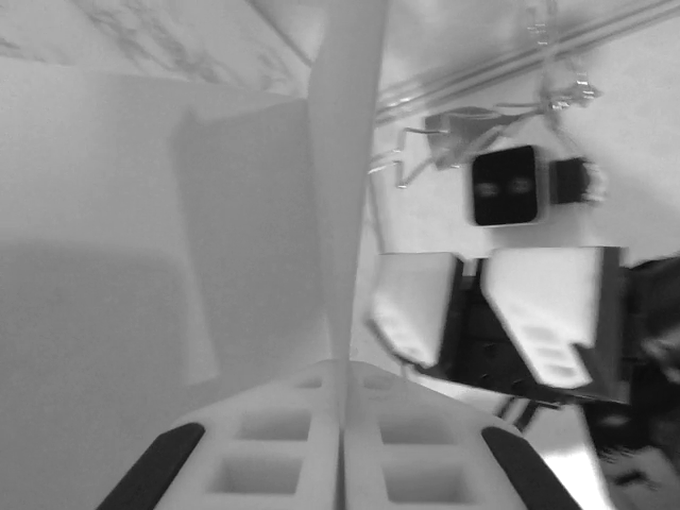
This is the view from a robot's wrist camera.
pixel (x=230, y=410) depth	0.07 m.
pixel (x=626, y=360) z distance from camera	0.17 m.
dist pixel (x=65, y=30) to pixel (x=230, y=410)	0.30 m.
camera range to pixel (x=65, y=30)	0.26 m.
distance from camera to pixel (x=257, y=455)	0.06 m.
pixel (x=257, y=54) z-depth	0.49 m.
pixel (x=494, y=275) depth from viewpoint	0.13 m.
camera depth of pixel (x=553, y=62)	0.71 m.
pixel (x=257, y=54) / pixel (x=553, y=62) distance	0.53 m.
